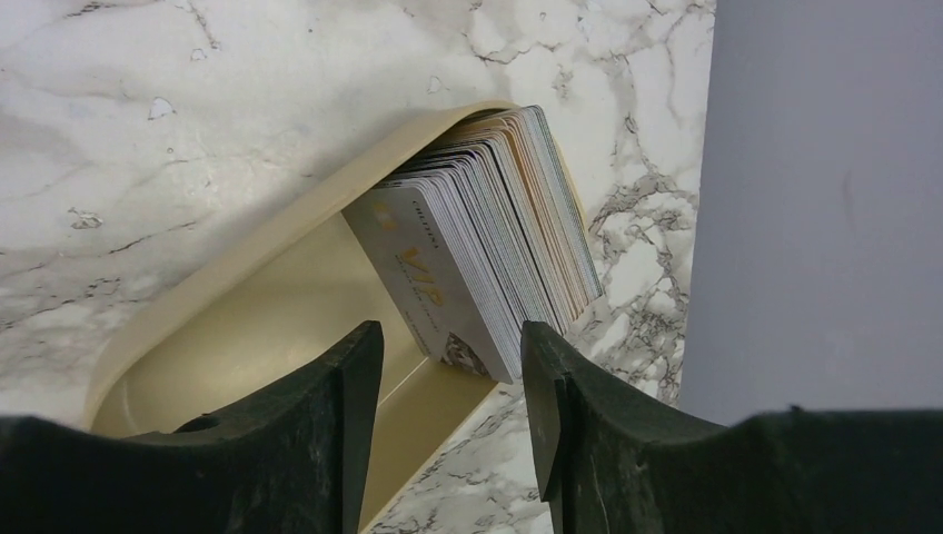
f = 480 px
From the hand's current position, the beige dish seen at (277, 324) is to the left.
The estimated depth of the beige dish seen at (277, 324) from the camera is 18 cm.
